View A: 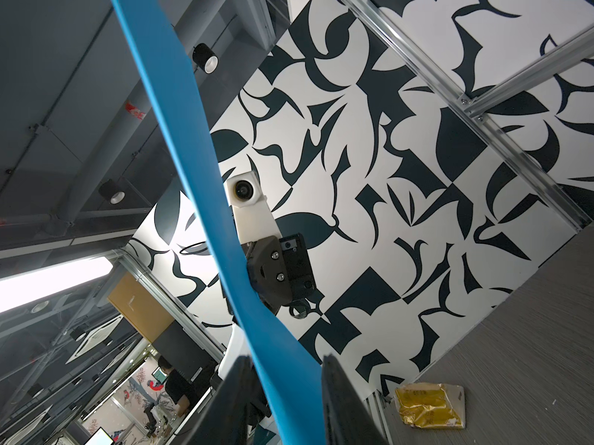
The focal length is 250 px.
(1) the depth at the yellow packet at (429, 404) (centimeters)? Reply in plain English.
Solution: About 60.3 centimetres from the camera.
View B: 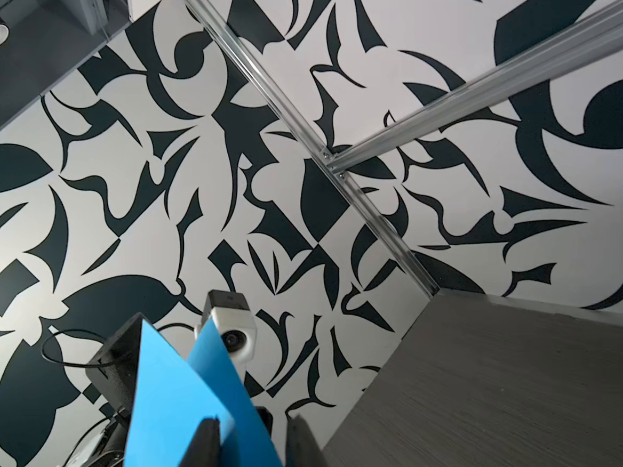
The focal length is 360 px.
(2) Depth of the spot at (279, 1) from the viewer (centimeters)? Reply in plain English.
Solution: Roughly 62.0 centimetres.
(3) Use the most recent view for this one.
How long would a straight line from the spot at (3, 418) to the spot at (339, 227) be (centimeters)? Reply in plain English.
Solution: Estimated: 80.1 centimetres.
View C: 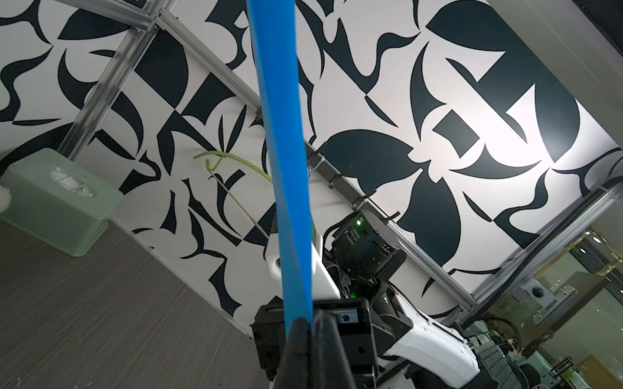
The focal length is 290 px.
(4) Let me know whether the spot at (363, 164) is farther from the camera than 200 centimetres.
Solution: no
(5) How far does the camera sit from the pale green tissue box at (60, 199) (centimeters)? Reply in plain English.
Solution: Roughly 55.7 centimetres.
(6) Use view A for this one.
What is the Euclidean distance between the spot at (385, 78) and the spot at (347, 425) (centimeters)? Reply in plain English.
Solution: approx 79.9 centimetres
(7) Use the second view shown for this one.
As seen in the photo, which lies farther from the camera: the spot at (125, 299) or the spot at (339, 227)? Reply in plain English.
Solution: My answer is the spot at (339, 227).
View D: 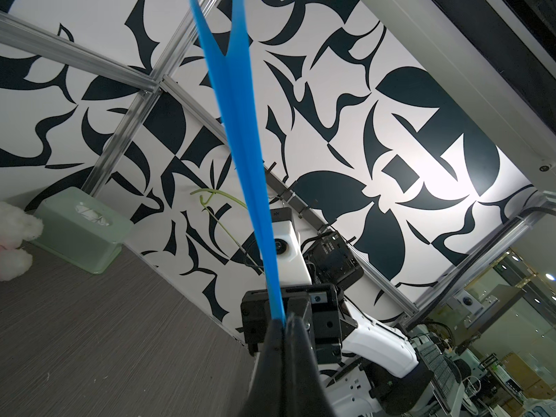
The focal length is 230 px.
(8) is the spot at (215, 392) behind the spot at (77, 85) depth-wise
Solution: yes
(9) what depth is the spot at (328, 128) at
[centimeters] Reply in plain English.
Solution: Looks like 67.3 centimetres.
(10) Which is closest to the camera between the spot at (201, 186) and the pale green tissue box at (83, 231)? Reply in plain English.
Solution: It looks like the pale green tissue box at (83, 231) is nearer.
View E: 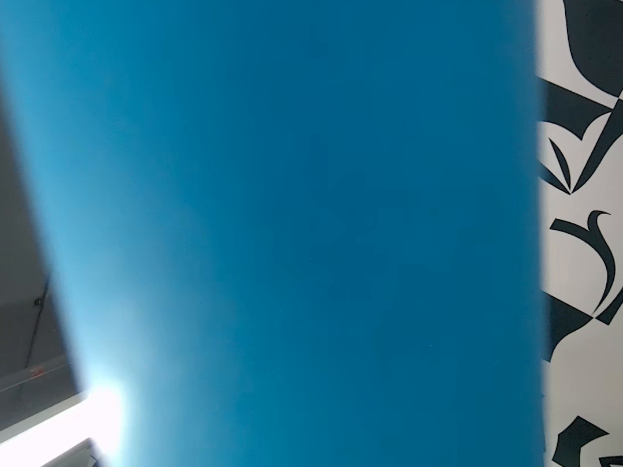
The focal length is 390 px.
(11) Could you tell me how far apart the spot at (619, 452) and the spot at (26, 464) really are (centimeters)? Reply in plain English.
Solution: It comes to 97.8 centimetres.
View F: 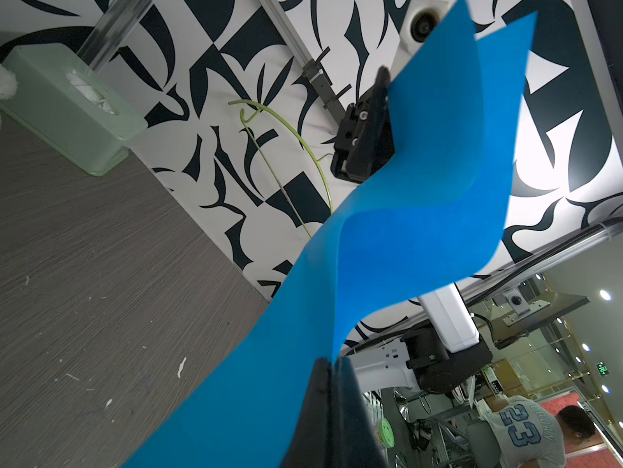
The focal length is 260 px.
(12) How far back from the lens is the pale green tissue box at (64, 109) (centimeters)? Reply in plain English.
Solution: It's roughly 47.4 centimetres from the lens.
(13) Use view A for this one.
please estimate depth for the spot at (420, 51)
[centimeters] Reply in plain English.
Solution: Estimated at 65.8 centimetres.
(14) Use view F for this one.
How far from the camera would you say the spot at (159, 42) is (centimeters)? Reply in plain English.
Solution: 61.3 centimetres from the camera.
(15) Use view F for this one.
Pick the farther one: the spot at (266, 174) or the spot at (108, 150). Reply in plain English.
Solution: The spot at (266, 174) is further.
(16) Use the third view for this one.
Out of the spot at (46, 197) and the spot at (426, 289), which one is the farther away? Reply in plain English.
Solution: The spot at (426, 289) lies farther out.
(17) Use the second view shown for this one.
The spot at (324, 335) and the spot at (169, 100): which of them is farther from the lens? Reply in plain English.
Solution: That's the spot at (324, 335).
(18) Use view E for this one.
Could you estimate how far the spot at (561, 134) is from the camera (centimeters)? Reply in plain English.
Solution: The spot at (561, 134) sits about 59.8 centimetres away.
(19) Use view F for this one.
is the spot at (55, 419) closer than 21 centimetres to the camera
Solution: no
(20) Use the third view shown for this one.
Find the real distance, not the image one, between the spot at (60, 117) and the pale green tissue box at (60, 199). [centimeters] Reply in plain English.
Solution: approx 22.1 centimetres
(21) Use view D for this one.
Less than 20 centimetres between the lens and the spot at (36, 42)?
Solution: no
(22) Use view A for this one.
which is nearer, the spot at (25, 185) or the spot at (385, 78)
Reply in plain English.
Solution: the spot at (385, 78)
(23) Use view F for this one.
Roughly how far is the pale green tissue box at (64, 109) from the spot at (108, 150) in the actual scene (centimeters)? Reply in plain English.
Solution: Best guess: 8.1 centimetres.
